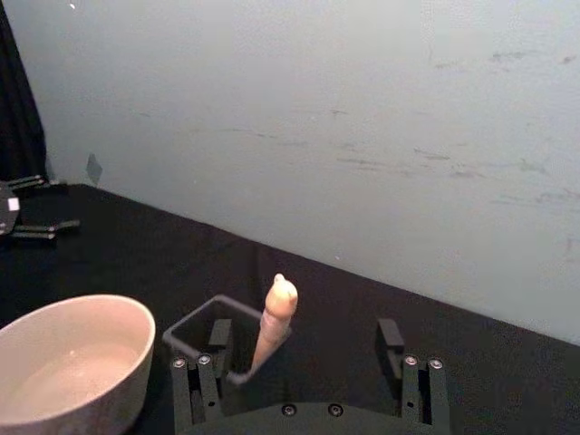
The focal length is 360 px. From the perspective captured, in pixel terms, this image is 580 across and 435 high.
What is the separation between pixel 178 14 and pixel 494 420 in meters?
0.632

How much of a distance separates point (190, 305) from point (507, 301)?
37.3 centimetres

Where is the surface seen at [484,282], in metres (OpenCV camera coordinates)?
(0.232, 0.076, 0.420)

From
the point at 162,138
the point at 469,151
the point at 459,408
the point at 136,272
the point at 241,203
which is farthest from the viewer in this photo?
the point at 162,138

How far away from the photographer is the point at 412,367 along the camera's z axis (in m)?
0.134

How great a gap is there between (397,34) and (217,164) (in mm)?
333

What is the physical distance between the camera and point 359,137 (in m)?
0.445

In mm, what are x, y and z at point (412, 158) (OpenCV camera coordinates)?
(146, -70, 417)

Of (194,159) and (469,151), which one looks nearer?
(469,151)

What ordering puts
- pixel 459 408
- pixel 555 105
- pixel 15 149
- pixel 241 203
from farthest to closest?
pixel 15 149
pixel 241 203
pixel 555 105
pixel 459 408

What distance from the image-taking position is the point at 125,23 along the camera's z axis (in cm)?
60.2

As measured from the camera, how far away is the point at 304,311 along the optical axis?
16.73 inches

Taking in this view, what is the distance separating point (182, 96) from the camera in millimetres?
585

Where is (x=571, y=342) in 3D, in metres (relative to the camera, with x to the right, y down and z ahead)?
(0.313, 0.137, 0.390)

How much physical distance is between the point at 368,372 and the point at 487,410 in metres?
0.104

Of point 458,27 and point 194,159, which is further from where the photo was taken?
point 194,159

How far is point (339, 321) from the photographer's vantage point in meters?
0.410

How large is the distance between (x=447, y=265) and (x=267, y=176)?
0.278 m

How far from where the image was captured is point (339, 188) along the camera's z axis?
0.484 m

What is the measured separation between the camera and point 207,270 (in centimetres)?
50.2

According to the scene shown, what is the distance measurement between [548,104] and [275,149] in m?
0.324

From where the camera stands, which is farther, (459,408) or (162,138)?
(162,138)

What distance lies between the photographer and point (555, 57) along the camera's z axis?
1.046 feet
